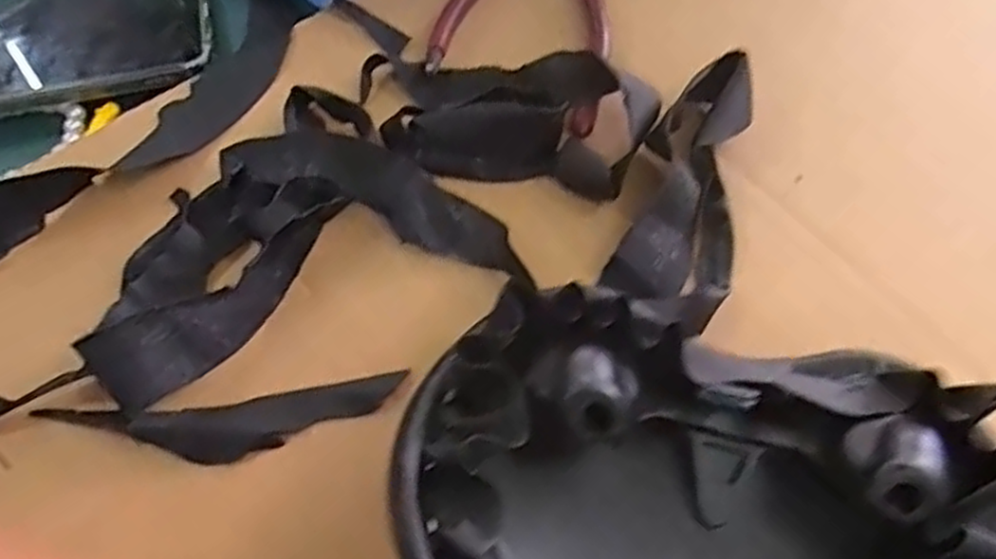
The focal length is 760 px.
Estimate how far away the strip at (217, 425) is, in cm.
25.8
